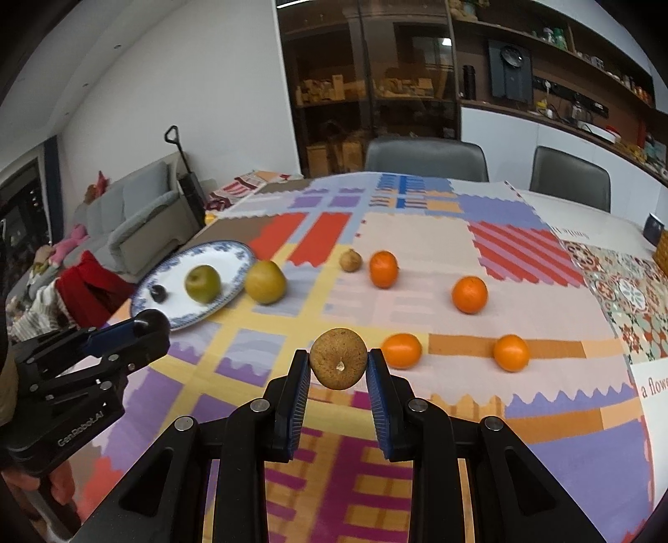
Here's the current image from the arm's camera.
Where in the image do you see a round brown fruit, and how far from the camera (in centimetres)? (338,364), 11cm
Less than 240cm from the camera: is that where the grey sofa is? Answer yes or no. yes
Looking at this photo, is the spot at pixel (295,399) or the spot at pixel (273,276) farther from where the picture was taken? the spot at pixel (273,276)
